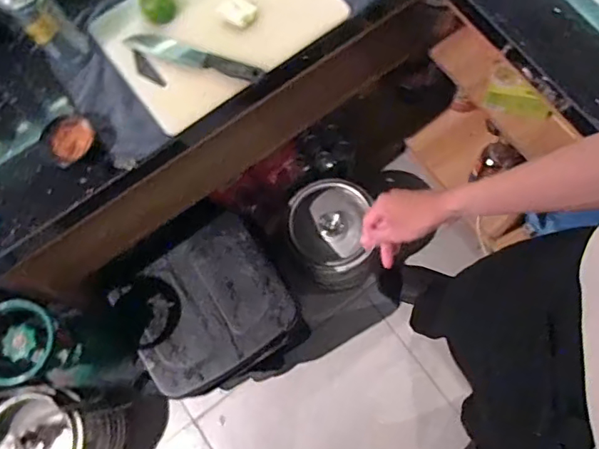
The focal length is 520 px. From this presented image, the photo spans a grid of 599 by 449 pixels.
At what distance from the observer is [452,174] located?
58.85 inches

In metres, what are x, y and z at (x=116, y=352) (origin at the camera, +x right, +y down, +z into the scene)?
(-0.353, 0.250, 1.037)

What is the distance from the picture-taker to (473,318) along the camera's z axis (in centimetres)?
126.4

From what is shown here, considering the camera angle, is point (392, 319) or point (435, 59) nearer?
point (435, 59)

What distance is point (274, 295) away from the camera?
3.485 ft

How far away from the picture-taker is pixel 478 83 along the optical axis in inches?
39.12

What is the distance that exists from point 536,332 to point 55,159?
3.541 ft

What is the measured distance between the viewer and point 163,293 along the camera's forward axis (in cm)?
107.1

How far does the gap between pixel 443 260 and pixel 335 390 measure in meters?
0.461

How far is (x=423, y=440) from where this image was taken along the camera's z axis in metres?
1.308

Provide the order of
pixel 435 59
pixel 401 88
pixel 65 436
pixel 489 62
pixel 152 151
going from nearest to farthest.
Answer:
1. pixel 152 151
2. pixel 489 62
3. pixel 435 59
4. pixel 65 436
5. pixel 401 88

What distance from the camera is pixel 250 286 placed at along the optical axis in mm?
1069

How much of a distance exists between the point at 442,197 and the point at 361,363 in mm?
885

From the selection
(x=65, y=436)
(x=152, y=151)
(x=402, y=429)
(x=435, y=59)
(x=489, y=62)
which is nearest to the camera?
(x=152, y=151)

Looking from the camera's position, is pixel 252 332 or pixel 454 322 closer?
pixel 252 332

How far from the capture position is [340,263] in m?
1.217

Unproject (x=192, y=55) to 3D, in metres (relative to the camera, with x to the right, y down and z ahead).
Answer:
(-0.156, -0.249, 0.796)

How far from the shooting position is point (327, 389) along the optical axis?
138.2cm

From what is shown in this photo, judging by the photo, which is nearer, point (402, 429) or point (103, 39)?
point (103, 39)

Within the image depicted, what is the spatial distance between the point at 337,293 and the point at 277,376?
10.77 inches

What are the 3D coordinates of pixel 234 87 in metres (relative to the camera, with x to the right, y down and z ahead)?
(-0.092, -0.197, 0.772)

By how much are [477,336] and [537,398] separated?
19.5cm

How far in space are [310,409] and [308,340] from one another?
0.598 feet
